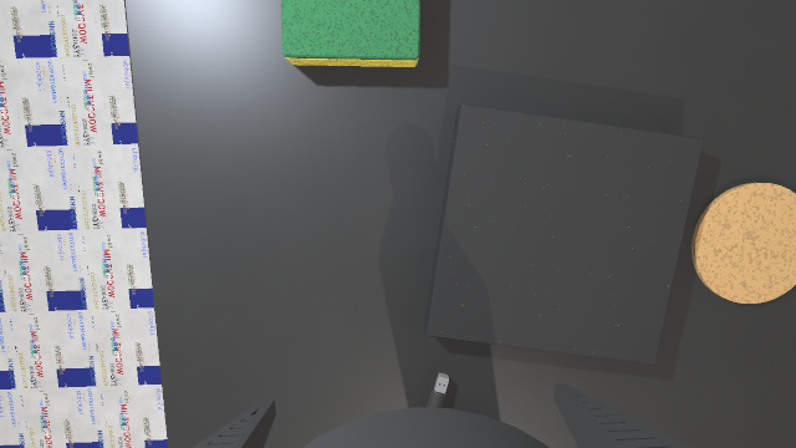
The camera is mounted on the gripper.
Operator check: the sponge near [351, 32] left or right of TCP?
Left

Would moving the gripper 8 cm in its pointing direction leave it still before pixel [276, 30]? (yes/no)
Yes

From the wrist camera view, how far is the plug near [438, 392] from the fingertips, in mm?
About 196 mm

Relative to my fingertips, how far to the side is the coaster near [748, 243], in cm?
Right 25.1 cm

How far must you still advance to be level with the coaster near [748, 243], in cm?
About 18.5 cm

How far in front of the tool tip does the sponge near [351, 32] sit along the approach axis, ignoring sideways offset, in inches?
About 6.2 in

